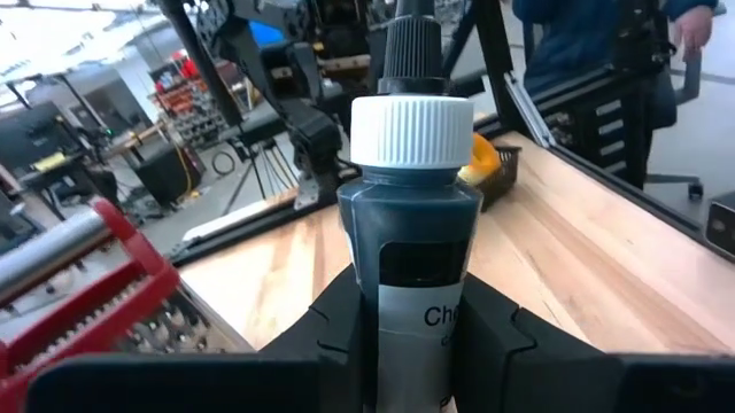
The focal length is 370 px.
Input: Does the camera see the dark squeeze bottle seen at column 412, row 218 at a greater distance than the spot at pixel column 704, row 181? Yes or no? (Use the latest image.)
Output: no
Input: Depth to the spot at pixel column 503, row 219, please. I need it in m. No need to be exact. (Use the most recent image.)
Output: 0.5 m
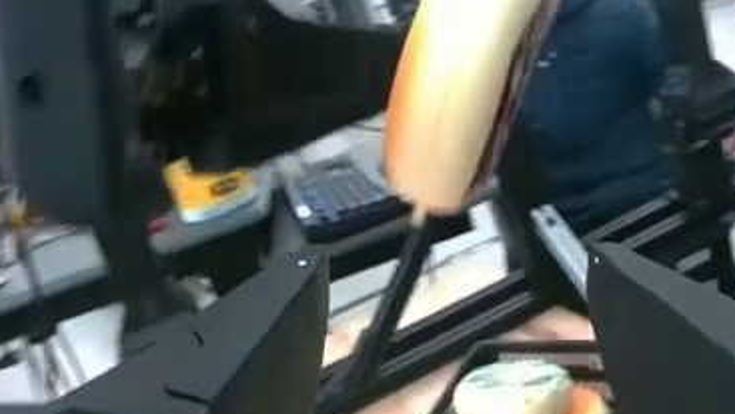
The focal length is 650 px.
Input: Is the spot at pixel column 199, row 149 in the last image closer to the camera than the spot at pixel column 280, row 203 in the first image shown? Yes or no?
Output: yes
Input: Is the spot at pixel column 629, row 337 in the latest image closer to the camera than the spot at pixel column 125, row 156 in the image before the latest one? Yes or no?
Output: yes
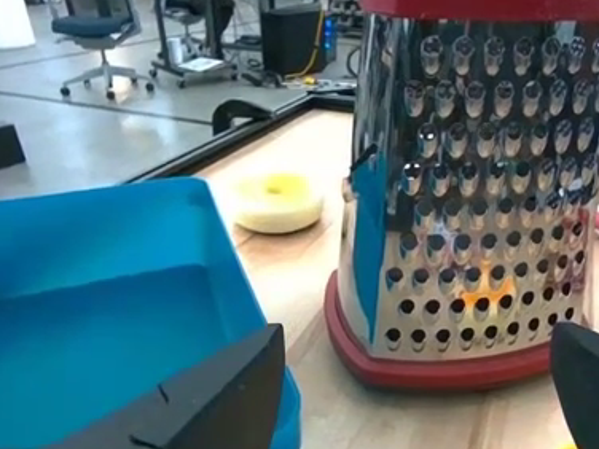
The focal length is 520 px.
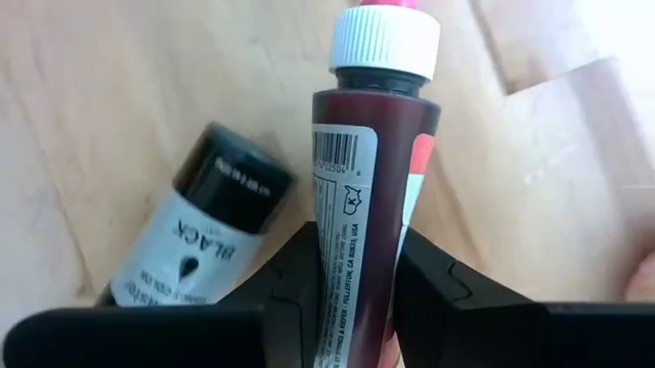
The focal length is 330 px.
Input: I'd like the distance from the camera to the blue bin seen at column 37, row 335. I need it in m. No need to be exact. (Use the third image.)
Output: 0.3 m
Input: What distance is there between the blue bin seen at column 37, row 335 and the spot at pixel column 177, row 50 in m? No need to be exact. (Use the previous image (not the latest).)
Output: 4.7 m
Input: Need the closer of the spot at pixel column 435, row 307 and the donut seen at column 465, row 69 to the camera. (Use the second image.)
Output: the donut seen at column 465, row 69
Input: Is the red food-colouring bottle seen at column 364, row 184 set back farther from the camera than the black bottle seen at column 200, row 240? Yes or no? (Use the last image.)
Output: no
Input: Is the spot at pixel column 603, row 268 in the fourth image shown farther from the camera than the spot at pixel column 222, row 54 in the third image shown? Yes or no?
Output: no
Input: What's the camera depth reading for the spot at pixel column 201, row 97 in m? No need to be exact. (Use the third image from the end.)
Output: 0.2 m
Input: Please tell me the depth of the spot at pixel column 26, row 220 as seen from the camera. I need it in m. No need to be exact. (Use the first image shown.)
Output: 3.3 m
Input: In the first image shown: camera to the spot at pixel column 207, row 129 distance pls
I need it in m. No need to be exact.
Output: 5.1 m
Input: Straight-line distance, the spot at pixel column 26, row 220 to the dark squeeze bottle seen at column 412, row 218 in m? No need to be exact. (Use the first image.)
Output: 4.5 m
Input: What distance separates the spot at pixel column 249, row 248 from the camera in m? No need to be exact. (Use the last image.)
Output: 0.1 m
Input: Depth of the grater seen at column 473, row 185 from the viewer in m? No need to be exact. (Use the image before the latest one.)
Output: 0.2 m
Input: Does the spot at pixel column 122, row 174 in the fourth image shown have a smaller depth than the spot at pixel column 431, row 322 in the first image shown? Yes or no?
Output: no
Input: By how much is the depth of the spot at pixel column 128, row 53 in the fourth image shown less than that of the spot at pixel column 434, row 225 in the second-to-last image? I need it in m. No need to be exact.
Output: 0.1 m
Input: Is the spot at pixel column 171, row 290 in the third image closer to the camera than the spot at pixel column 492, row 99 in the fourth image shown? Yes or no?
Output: no
